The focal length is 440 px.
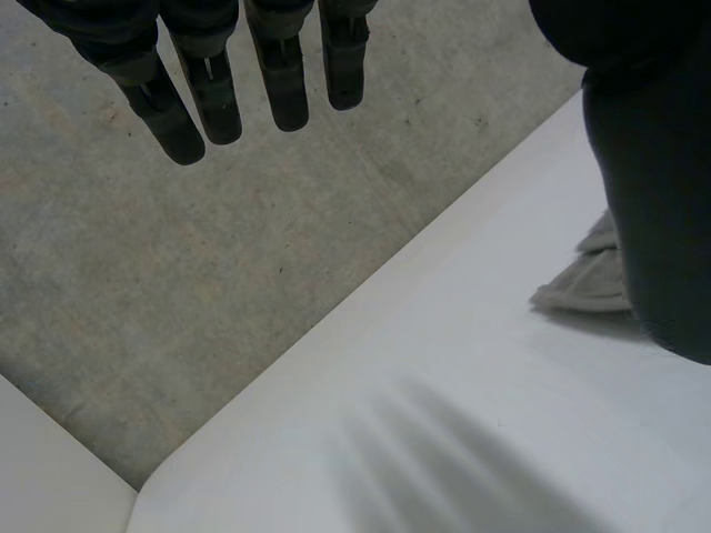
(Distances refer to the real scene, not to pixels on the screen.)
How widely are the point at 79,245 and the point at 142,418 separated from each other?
0.835ft

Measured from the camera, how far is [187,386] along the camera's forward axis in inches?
24.83

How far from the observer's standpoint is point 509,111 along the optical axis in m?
0.761

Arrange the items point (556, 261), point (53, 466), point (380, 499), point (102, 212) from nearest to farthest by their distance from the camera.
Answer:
point (380, 499) → point (556, 261) → point (53, 466) → point (102, 212)

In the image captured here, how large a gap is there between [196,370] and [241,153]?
0.322 metres

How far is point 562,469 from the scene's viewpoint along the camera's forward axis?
22.2 centimetres

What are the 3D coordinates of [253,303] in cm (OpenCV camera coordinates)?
(-15.3, 5.0, 65.1)

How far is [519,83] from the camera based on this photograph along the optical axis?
0.763m

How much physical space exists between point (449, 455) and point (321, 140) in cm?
51.1

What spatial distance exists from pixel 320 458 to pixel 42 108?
21.70 inches

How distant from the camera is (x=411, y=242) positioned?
2.317 ft

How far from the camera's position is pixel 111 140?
577 mm

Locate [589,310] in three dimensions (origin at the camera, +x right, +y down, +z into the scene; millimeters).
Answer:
(163, 28, 305)

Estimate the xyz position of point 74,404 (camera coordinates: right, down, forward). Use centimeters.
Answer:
(-38.3, 18.3, 58.8)

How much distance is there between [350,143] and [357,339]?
31.7cm

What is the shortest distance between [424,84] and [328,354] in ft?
1.518

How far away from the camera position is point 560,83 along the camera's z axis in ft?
2.592

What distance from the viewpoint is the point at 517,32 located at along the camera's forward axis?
75.5cm

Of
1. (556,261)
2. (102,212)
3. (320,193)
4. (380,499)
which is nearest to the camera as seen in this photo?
(380,499)

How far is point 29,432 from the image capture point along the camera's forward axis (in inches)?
20.31

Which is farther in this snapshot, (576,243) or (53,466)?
(53,466)

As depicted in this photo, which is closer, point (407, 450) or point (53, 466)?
point (407, 450)

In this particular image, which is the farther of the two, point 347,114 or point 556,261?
point 347,114
